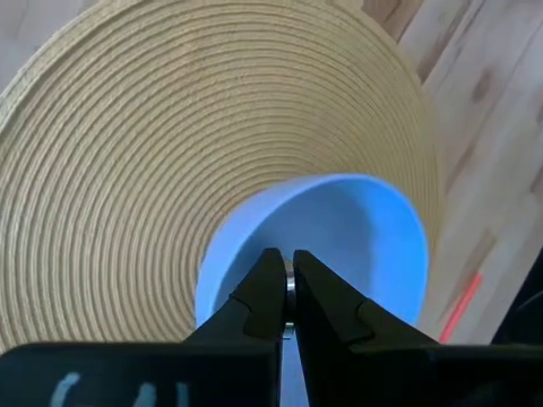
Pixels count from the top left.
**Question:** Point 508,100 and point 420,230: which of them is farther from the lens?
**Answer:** point 508,100

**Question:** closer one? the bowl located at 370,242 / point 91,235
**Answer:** point 91,235

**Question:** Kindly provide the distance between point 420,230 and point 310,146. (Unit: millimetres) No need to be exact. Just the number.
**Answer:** 96

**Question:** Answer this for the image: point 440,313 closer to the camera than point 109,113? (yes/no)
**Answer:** No

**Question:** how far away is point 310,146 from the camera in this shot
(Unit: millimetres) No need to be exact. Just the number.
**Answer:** 270

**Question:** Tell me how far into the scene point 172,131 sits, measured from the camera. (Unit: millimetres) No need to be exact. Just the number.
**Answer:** 219

